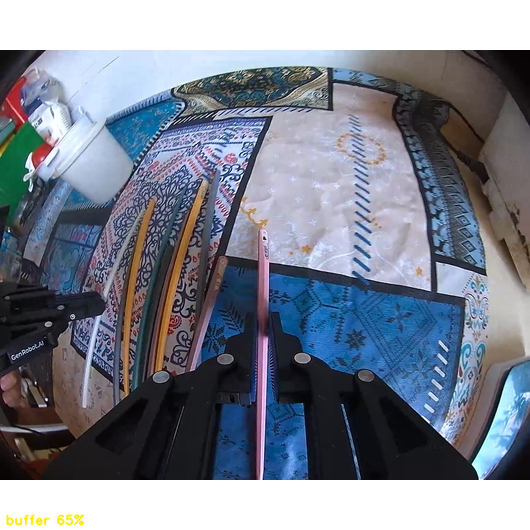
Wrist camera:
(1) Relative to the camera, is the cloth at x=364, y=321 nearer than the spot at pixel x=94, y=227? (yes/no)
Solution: yes
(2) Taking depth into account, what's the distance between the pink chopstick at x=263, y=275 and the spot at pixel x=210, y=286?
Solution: 3.6 centimetres
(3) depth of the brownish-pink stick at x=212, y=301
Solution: 13.3 centimetres
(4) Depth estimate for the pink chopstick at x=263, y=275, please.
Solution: 13.1 centimetres
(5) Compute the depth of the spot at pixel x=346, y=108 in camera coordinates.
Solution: 19.4 centimetres
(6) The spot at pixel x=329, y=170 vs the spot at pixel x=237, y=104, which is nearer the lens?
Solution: the spot at pixel x=329, y=170
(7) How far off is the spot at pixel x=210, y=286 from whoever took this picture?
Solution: 13.4 centimetres
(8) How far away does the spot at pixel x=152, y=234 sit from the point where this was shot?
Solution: 17.3 centimetres
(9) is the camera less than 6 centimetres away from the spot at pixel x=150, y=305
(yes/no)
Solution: no
